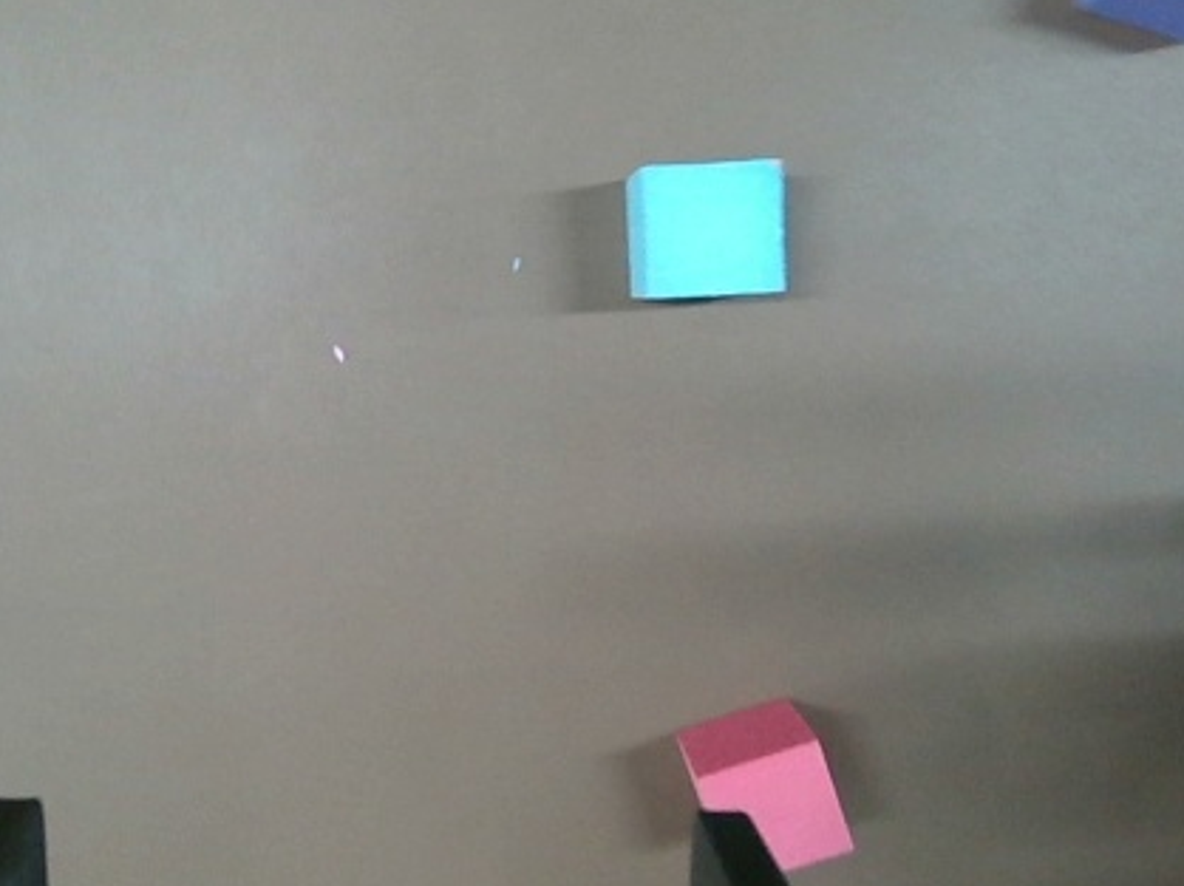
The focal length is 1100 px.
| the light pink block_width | 5.9 centimetres |
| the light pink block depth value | 52.3 centimetres |
